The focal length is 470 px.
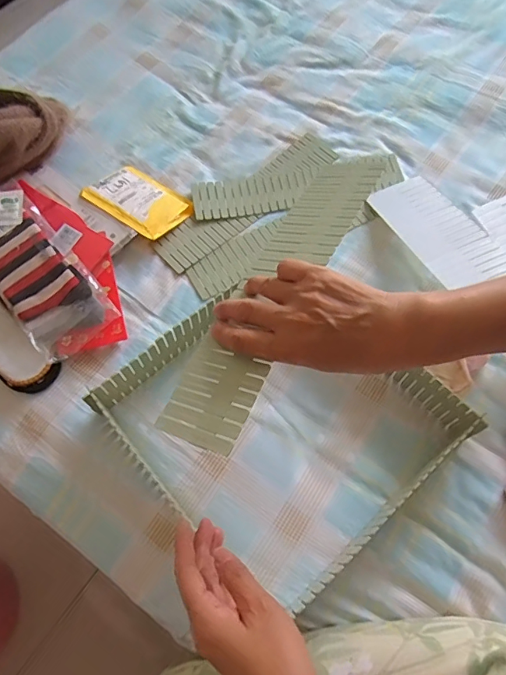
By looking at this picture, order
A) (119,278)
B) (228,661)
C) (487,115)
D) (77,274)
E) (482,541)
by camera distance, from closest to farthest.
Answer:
(228,661) < (482,541) < (77,274) < (119,278) < (487,115)

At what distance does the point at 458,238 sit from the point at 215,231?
0.325 meters

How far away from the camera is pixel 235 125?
0.754m

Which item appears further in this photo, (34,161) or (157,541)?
(34,161)

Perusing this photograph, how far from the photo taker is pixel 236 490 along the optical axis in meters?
0.524

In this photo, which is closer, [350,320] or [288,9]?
[350,320]

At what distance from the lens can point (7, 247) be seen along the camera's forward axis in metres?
0.588

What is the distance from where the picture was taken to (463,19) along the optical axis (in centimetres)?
83.2

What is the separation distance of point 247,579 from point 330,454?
23.6cm

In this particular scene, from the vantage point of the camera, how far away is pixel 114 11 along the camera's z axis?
32.19 inches

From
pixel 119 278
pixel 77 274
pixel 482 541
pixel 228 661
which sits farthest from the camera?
pixel 119 278

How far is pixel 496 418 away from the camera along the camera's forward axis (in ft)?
1.867

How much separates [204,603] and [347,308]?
226mm

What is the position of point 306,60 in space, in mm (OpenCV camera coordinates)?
(93, -476, 806)

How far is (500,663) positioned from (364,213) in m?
0.537

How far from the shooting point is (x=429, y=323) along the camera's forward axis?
1.048 feet

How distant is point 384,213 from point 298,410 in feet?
1.003

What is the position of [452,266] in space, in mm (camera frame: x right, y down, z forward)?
(243, -87, 571)

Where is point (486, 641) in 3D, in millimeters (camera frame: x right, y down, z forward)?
(209, 272, 419)

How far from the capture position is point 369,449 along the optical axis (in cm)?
55.5

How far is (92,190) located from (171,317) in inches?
8.62

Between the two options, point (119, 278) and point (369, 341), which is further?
point (119, 278)

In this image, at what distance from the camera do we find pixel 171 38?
81.1 centimetres
